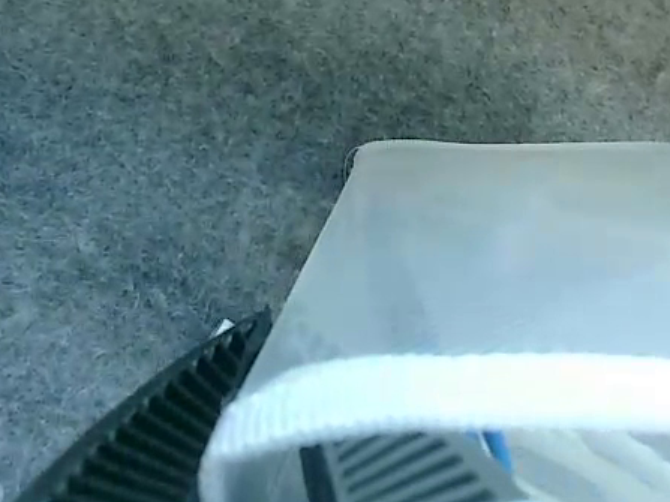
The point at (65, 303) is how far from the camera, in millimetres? 226mm.
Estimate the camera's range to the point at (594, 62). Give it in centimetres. 33.1cm.
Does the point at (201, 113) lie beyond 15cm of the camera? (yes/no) Yes.
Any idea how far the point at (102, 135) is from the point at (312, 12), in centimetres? 10.5cm.
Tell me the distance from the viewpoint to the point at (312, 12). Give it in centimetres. 28.6cm.
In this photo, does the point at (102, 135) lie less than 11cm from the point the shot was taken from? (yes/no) No.
